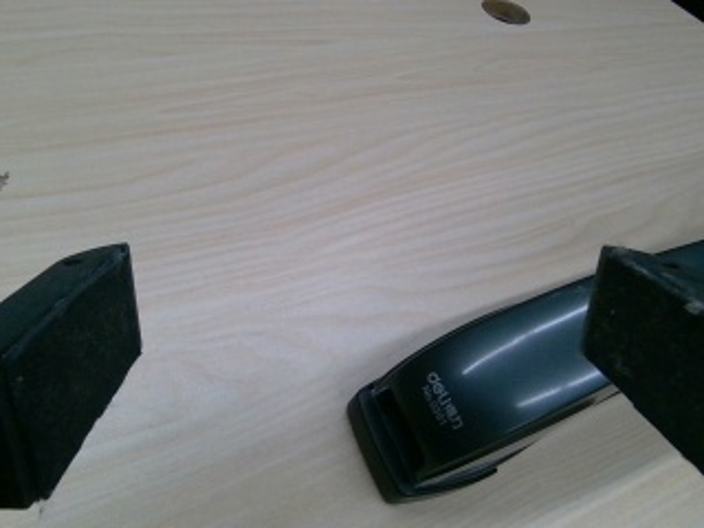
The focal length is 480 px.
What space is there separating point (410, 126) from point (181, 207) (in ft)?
0.556

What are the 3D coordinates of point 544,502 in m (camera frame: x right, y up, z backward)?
(0.081, -0.101, -0.204)

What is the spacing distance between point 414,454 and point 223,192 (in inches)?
6.76

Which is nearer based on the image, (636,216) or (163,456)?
(163,456)

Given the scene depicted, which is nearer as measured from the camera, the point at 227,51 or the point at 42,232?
the point at 42,232

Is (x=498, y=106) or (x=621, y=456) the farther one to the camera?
(x=498, y=106)

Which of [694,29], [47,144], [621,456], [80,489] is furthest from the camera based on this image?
[694,29]

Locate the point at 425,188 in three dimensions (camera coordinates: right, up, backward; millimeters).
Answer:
(46, 48, -303)

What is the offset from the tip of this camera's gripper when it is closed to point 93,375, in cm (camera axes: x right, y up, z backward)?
(-4.8, -1.2, 3.5)

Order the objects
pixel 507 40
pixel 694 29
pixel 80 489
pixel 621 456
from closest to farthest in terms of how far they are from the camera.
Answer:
pixel 80 489 → pixel 621 456 → pixel 507 40 → pixel 694 29

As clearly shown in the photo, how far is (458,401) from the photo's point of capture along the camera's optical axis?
17.0cm

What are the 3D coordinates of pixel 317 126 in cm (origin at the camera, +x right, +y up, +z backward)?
(-2.3, 9.2, -31.8)

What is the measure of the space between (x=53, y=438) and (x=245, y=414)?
13.7 cm

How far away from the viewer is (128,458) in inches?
7.11

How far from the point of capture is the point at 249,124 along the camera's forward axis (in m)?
0.305

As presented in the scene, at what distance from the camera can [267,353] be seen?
0.713ft

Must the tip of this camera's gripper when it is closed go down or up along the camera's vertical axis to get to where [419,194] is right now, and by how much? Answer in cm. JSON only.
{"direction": "up", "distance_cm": 5.0}

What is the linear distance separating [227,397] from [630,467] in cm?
18.4

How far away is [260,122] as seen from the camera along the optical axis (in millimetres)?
308

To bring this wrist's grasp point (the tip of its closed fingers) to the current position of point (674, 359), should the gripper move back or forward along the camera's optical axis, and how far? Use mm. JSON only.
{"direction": "back", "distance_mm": 35}

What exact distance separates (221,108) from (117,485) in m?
0.228

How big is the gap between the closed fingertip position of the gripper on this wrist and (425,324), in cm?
13.7

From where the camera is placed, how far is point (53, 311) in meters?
0.068

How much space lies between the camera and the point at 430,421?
0.172 metres

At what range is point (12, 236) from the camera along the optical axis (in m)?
0.225

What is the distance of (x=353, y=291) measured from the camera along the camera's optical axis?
247 millimetres

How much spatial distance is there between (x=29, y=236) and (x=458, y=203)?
238mm
